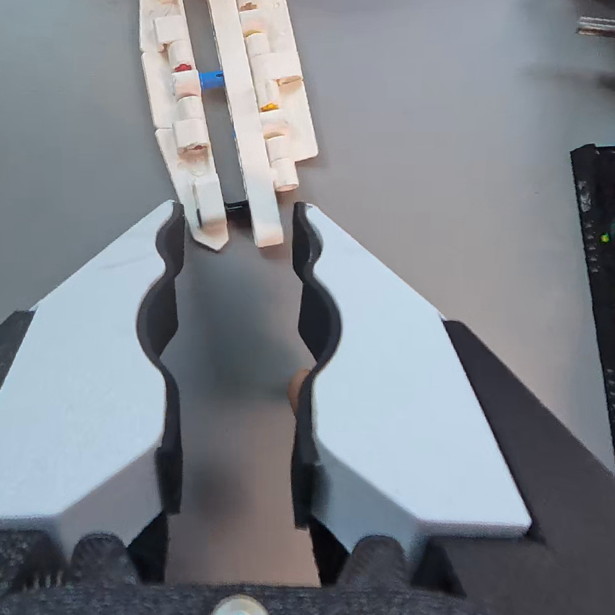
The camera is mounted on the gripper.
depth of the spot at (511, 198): 17.1 cm
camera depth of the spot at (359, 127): 16.4 cm
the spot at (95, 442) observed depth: 7.1 cm
